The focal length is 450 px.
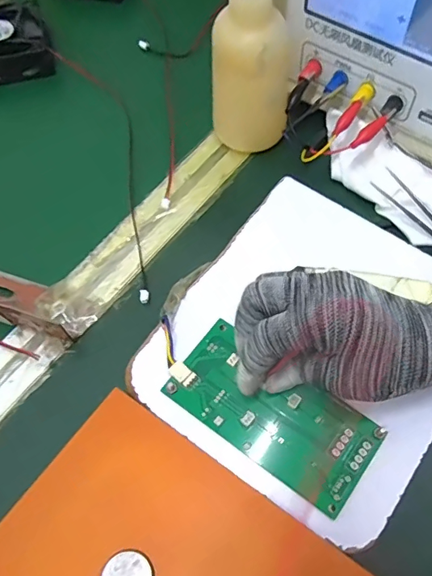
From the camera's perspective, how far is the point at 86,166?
0.548 meters

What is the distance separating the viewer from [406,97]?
14.16 inches

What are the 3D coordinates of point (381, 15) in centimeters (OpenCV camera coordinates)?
(11.8, -18.9, 33.3)

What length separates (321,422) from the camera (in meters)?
0.273

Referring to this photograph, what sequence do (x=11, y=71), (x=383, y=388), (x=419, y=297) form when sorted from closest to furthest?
(x=383, y=388) → (x=419, y=297) → (x=11, y=71)

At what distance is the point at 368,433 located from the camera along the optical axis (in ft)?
0.879

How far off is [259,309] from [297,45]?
24.9 centimetres

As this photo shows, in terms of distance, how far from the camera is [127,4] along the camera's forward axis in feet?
1.717

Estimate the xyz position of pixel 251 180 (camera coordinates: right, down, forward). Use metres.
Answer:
(0.032, -0.089, 0.395)

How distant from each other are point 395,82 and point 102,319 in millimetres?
289

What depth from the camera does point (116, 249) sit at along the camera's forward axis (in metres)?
0.371

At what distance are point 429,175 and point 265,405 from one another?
234 mm

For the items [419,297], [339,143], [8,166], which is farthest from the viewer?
[8,166]

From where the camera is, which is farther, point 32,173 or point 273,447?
point 32,173

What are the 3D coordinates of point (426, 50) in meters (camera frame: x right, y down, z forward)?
(0.149, -0.165, 0.329)

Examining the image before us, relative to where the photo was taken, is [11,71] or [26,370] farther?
[11,71]

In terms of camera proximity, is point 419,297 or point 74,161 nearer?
point 419,297

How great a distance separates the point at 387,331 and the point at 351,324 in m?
0.022

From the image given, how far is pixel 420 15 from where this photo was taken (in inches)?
12.47

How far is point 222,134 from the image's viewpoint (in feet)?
1.340

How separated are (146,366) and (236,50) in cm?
23.5

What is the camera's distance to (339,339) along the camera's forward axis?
0.763 ft

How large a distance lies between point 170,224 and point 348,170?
0.154 metres
